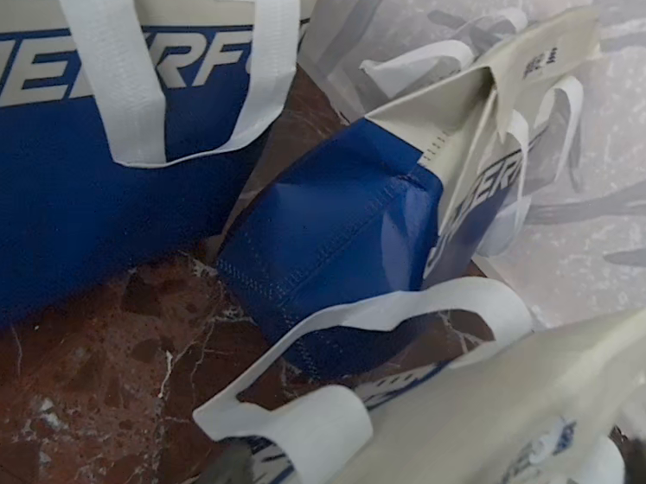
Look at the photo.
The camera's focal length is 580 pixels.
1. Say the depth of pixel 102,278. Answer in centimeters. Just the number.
38.3
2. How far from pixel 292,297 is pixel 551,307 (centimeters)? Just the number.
33.2
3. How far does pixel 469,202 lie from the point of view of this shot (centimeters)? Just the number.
32.7
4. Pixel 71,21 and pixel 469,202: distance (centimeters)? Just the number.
21.0
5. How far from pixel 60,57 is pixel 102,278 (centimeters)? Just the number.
16.4
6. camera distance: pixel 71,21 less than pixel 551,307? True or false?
true
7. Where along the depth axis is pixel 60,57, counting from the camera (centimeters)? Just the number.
24.6
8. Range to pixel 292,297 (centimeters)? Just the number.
39.6
